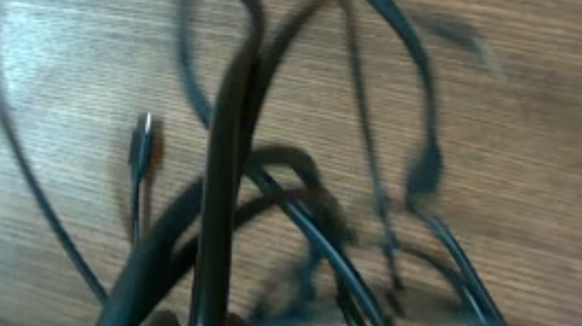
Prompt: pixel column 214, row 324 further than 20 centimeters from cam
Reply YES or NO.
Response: NO

